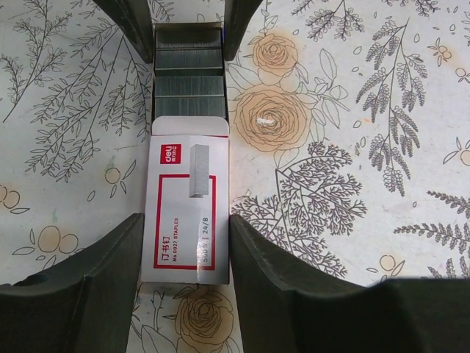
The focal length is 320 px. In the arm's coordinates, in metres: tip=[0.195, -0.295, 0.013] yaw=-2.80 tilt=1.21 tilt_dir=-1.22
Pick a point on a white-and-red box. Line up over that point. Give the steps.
White-and-red box: pixel (186, 202)
Where the gripper would land: (187, 219)
Error right in the image: about 0.001 m
Error up in the image: about 0.005 m
Image right, in the arm's axes = (cos(yaw), sin(yaw)) = (cos(-2.80), sin(-2.80)) = (-0.942, -0.335)
Image up, in the arm's axes = (-sin(yaw), cos(yaw)) = (0.335, -0.942)
Move = error right * image right + error up * image up = 0.001 * (-0.942, -0.335) + 0.005 * (0.335, -0.942) = (0.001, -0.005) m
Target = tip + move = (0.195, -0.295) + (0.001, -0.005) = (0.196, -0.300) m
Distance to move = sqrt(0.001^2 + (-0.005)^2) = 0.005 m
Lined up already (within 0.02 m)? 0.005 < 0.02, so yes
